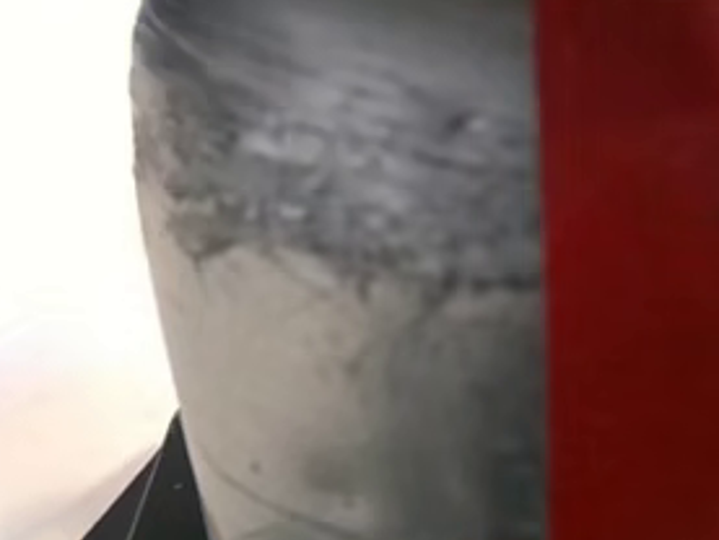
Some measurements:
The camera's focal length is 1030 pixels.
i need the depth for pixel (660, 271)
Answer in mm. 51 millimetres
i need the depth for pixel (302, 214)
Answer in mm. 54 millimetres
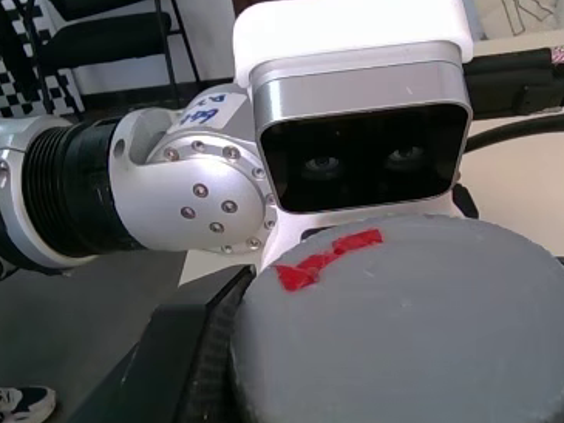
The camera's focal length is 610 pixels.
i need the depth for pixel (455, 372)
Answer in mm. 69 millimetres
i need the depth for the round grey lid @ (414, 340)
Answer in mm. 74 millimetres
